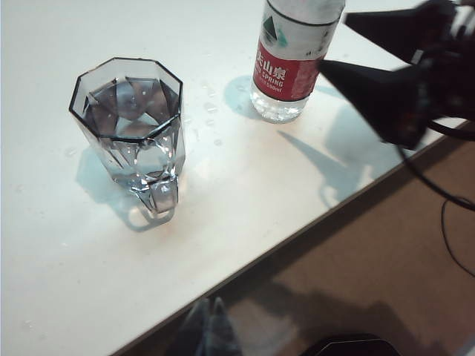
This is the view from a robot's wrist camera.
**Give the distance from the end effector fingertips to the bottle.
[A] 42.6 centimetres
[B] 15.1 centimetres
[C] 25.4 centimetres**
C

